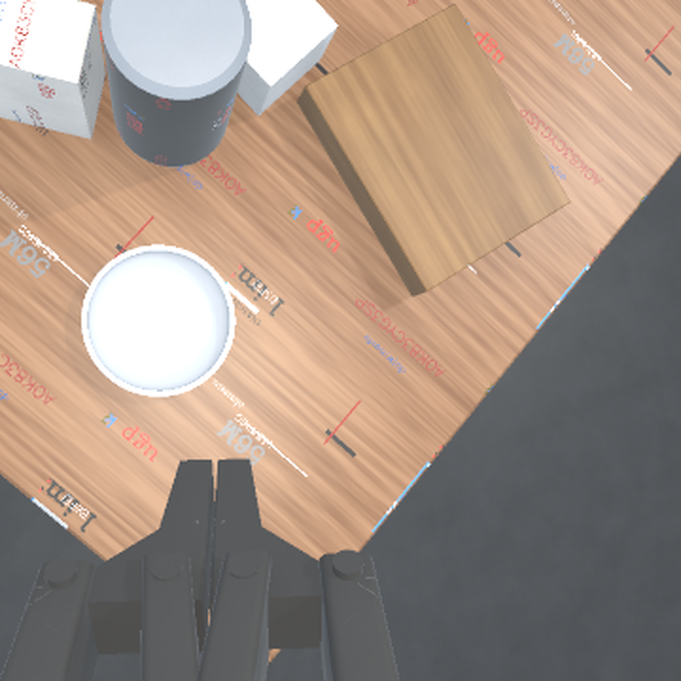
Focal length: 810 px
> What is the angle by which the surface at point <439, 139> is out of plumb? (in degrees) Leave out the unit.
90
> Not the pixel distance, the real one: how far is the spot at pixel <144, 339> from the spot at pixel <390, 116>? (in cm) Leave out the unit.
19
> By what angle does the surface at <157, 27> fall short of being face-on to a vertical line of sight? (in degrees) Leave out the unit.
0
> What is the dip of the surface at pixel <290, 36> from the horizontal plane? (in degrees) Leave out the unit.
0
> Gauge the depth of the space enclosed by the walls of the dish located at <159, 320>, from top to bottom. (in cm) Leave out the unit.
1
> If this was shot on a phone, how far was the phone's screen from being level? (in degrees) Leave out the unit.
14
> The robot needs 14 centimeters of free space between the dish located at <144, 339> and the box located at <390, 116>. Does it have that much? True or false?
false
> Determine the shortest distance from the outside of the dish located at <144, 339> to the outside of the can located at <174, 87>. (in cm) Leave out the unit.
5
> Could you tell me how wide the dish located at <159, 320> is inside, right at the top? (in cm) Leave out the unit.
8
